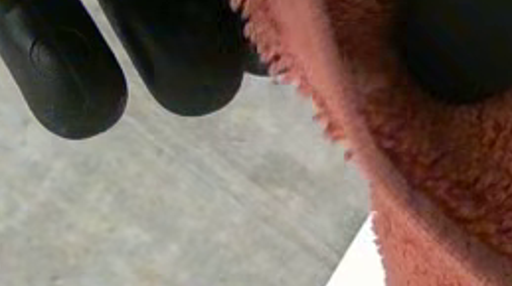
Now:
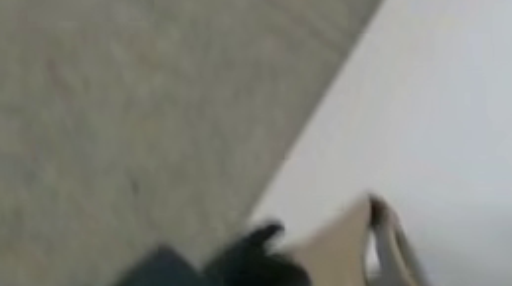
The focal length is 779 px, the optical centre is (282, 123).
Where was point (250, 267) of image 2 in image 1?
out of view
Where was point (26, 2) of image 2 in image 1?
[35, 217]
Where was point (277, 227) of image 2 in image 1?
out of view
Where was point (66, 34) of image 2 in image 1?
[70, 248]
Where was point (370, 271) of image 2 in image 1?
out of view
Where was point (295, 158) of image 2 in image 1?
out of view
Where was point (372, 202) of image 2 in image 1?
out of view
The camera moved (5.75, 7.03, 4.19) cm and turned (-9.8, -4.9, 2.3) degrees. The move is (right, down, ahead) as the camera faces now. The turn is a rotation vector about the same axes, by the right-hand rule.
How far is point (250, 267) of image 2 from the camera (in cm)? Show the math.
In image 1: out of view, so can't triangulate
Depth by eye ≈ 36.9 cm
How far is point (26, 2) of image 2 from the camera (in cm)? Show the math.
In image 1: (35, 217)
Lens distortion: small
Without the rotation = (35, 217) rotated by (9.8, 4.9, -2.3) degrees = (109, 91)
Shift in y = 91 − 2 = 89 px
Pixels from centre = 91 − 123 = -32 px
Depth = (focal length × move down − pixels from centre × move ahead) ÷ shift = (779 × 7.03 − (-32) × 4.19) ÷ 89 = (5476.37 − (-134.08)) ÷ 89 = 5610.45 ÷ 89 = 63.0 cm
